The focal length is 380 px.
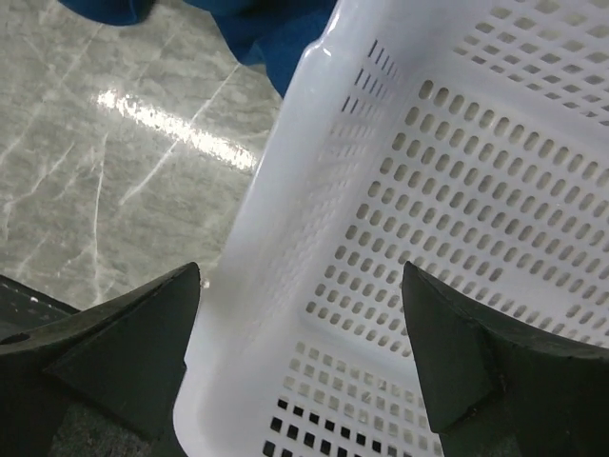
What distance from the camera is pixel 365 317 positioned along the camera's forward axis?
26.9cm

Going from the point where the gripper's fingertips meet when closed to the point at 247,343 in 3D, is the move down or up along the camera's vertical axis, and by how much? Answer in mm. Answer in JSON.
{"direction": "down", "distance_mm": 43}

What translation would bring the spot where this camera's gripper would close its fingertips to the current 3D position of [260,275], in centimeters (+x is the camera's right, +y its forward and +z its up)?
(-1.6, 0.5, -0.2)

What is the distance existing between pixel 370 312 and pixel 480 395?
192 mm

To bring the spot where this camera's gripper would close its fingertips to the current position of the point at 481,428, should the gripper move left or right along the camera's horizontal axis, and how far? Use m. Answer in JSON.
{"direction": "right", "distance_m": 0.041}

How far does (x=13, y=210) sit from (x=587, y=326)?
41.6 centimetres

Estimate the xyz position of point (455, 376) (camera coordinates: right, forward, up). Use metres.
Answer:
(0.035, 0.092, -0.037)

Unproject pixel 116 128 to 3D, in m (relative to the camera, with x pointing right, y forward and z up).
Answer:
(-0.128, 0.244, 0.065)

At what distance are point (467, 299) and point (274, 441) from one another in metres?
0.156

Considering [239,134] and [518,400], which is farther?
[239,134]

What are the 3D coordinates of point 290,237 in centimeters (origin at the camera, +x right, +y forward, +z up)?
(-0.9, 16.5, -0.5)

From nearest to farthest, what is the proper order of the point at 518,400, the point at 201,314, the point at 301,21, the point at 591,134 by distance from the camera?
the point at 518,400, the point at 201,314, the point at 301,21, the point at 591,134

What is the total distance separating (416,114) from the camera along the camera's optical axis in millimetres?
218

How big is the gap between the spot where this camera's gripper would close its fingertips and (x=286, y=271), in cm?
5.2

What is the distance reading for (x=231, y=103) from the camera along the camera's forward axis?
0.229 metres

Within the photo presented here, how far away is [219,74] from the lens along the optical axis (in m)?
0.224

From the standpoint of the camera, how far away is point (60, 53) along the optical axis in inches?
9.14

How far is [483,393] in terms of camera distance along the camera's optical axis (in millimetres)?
76

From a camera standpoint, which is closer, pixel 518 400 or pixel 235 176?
pixel 518 400

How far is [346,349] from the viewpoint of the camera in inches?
11.04

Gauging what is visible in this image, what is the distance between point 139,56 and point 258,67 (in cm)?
7.5

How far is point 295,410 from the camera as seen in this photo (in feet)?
0.752

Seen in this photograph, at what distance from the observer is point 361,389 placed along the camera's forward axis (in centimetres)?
25.6

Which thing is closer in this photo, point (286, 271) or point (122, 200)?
point (286, 271)

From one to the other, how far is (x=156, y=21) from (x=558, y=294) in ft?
0.999

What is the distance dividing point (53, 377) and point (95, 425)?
20 millimetres

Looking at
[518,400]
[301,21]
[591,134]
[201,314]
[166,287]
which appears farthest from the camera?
[591,134]
